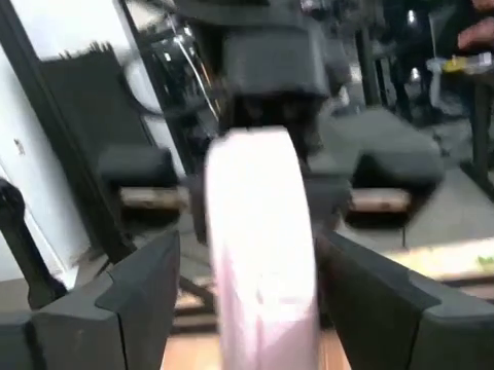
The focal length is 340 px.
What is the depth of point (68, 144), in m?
0.591
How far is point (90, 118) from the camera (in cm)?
317.5
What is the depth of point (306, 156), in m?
0.189
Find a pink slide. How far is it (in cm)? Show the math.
Location: (257, 217)
Endpoints: (211, 255), (312, 246)
Span in pixels = sqrt((312 - 211)^2 + (255 - 246)^2) = 101 px
Real span: about 2.7 cm
Distance = focal length * real span / span in pixels = 340 * 2.7 / 101 = 9.1 cm
